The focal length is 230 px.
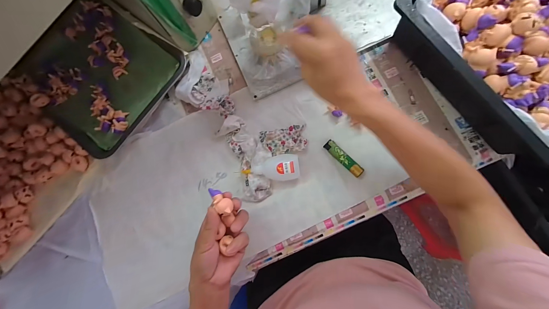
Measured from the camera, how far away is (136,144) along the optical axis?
468 millimetres

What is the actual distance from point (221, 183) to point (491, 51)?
0.47 meters

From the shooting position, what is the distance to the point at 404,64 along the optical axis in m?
0.43

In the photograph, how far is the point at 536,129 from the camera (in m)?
0.31

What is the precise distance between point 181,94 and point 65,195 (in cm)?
30.7

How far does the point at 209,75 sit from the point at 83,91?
0.27m

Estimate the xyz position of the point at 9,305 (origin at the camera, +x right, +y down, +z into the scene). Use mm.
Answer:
(-503, 288, 446)

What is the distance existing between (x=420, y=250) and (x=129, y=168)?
1.11 meters

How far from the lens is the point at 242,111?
455 mm

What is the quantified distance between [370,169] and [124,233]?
0.47 metres

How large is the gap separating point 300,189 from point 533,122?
1.090 feet

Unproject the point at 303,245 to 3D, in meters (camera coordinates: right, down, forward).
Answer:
(0.052, 0.163, 0.418)

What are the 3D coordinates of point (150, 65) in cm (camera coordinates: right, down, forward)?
(-26.3, -19.0, 49.8)

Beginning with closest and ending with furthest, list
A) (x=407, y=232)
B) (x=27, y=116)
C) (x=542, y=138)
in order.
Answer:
(x=542, y=138) → (x=27, y=116) → (x=407, y=232)

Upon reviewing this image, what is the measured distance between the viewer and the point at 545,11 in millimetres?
346

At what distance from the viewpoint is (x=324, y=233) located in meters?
0.41

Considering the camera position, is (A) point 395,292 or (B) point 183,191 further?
(B) point 183,191

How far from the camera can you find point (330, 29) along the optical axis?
11.35 inches

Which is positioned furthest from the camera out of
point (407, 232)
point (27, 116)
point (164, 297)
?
point (407, 232)

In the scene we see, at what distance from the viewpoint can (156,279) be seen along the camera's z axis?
0.43 metres

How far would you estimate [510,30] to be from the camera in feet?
1.05

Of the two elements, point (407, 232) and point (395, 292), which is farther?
point (407, 232)

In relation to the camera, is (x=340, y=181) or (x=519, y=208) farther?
(x=519, y=208)
